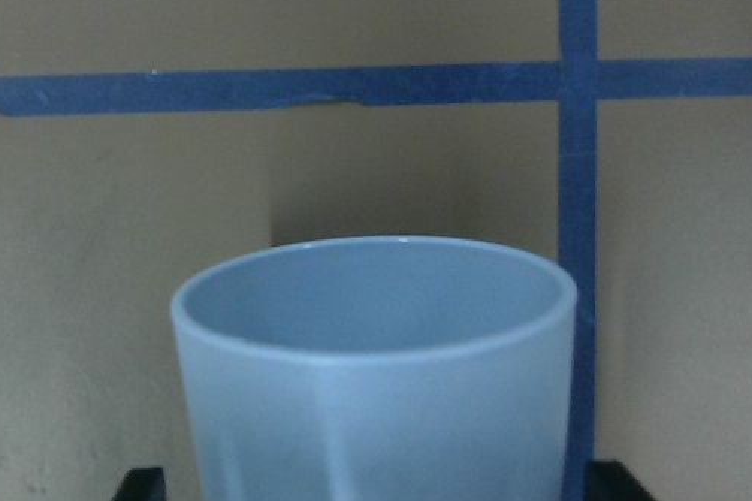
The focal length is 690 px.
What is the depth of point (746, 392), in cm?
19.0
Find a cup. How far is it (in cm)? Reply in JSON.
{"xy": [377, 382], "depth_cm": 11.1}
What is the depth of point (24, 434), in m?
0.184
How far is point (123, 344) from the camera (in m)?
0.182
